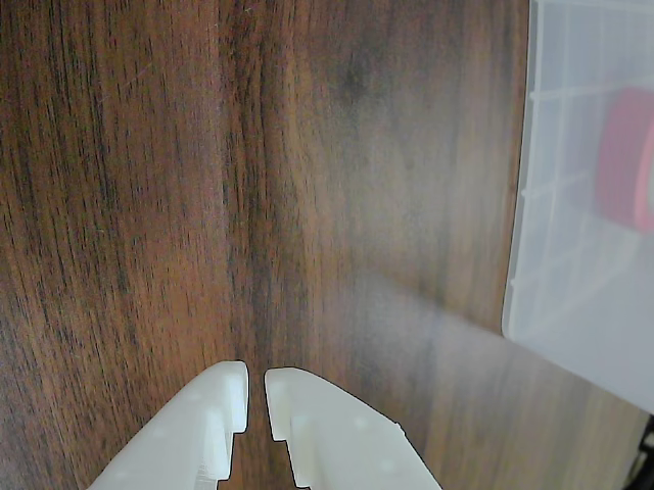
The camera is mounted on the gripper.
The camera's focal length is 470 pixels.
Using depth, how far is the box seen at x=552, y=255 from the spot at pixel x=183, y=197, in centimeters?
20.8 centimeters.

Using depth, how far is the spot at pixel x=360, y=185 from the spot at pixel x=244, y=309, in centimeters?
6.4 centimeters.

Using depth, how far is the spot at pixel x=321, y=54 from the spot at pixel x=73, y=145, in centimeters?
9.0 centimeters.

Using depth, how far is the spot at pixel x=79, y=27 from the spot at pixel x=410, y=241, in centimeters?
15.3 centimeters.

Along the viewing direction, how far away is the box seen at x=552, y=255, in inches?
9.7 inches.

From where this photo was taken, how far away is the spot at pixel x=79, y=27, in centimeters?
11.3 centimeters.

